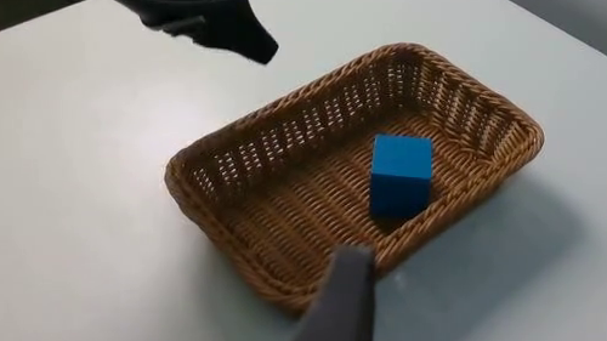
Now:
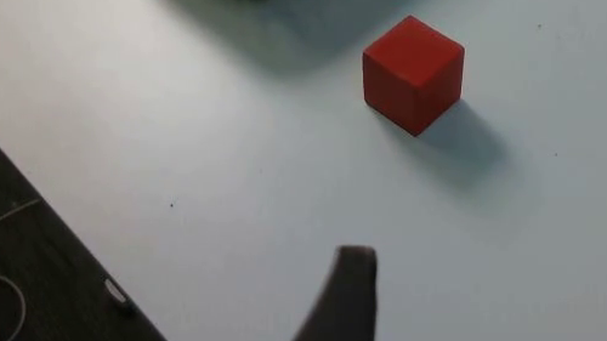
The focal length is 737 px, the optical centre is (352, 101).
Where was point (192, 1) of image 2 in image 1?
[227, 318]
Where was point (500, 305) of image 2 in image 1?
out of view
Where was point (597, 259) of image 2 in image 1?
out of view
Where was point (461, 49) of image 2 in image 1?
out of view
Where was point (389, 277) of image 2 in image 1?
out of view
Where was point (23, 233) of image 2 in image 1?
out of view
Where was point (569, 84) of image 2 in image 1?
out of view
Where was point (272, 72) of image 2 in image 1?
out of view
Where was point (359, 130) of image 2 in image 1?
out of view
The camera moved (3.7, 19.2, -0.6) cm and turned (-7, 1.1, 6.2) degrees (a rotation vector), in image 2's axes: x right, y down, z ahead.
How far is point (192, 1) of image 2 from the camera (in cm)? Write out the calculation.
Same point in image 1: (227, 318)
Lens distortion: small
With the camera's turn undone = (227, 318) rotated by (7, -1.1, -6.2) degrees = (235, 236)
Parallax in y = 236 - 1 = 235 px
Pixels from centre = 236 - 101 = 135 px
Depth = (focal length * move down - pixels from centre * move ahead) / parallax = (737 * 19.2 - 135 * (-0.6)) / 235 = (14150.4 - (-81)) / 235 = 14231.4 / 235 = 60.6 cm
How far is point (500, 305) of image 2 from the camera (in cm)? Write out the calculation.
Same point in image 1: out of view, so can't triangulate
Depth by eye ~ 42.1 cm
